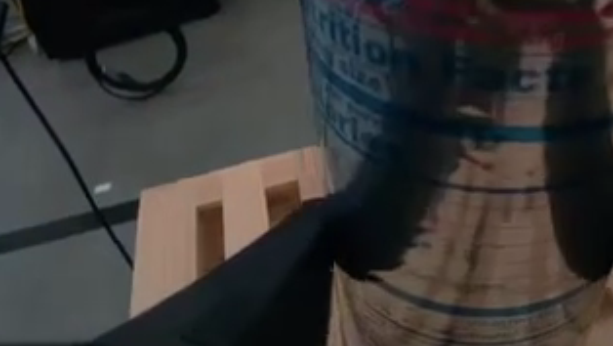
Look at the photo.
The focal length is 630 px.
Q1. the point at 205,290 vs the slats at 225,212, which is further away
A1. the slats at 225,212

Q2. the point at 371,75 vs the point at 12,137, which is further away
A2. the point at 12,137

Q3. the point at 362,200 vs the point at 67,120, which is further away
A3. the point at 67,120

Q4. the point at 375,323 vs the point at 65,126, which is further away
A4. the point at 65,126

